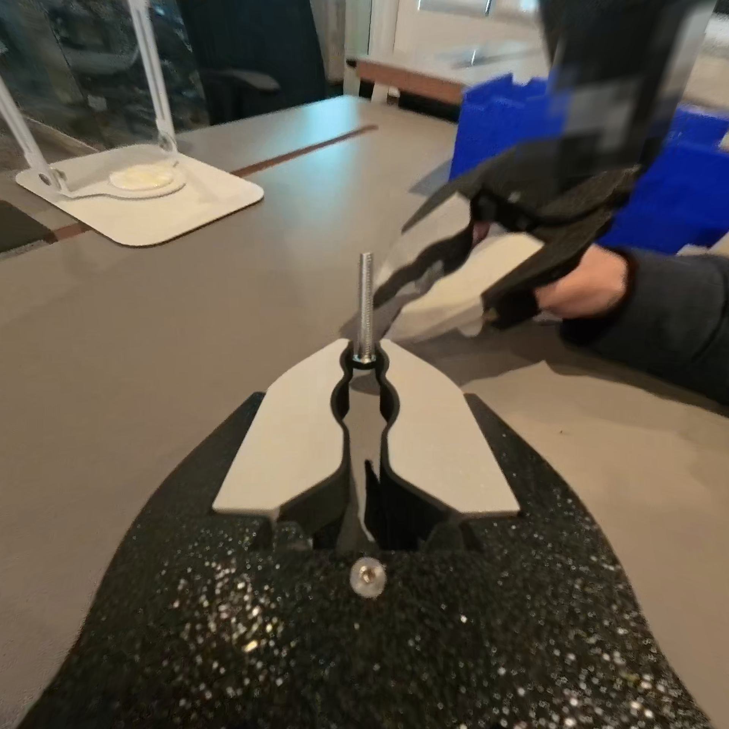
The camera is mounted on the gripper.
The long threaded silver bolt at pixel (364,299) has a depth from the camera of 11.5 cm.
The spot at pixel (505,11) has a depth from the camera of 274.0 cm.
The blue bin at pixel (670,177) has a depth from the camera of 28.9 cm.
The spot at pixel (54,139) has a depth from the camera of 210.2 cm.
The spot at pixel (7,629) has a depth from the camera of 11.7 cm.
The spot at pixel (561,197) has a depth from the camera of 15.6 cm.
